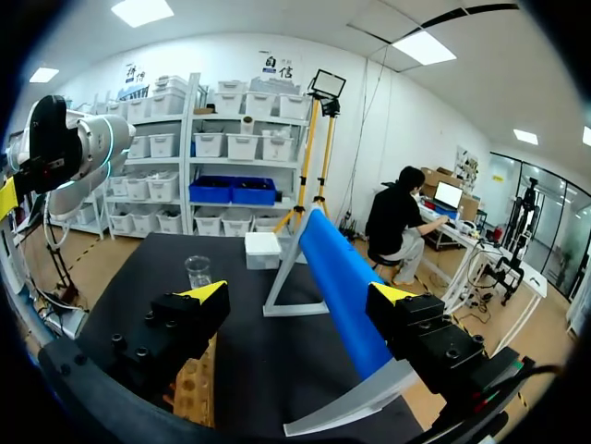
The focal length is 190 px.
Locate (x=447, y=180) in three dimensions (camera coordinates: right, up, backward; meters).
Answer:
(2.583, 0.613, -2.647)

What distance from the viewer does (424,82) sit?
2.089 metres

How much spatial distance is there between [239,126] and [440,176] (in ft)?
9.975

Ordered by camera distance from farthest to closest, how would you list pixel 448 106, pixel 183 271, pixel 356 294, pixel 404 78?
1. pixel 448 106
2. pixel 404 78
3. pixel 183 271
4. pixel 356 294

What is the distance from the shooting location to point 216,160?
1644mm

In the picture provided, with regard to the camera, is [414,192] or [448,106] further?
[448,106]

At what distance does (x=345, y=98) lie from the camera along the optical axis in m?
2.154

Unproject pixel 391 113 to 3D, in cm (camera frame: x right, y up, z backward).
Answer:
(136.2, 150.9, -235.1)

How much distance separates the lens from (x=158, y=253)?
0.536 meters

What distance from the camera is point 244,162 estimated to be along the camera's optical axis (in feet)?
5.523

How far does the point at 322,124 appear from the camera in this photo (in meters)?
2.197

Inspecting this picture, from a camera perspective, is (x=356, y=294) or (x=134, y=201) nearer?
(x=356, y=294)

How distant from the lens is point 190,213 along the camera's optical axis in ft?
5.764

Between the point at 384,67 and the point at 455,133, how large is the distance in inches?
81.21

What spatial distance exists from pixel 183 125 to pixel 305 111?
1160 mm

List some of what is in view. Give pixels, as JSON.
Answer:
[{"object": "clear beaker", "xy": [197, 270]}]

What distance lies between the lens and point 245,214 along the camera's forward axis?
84.57 inches

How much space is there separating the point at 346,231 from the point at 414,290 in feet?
4.248
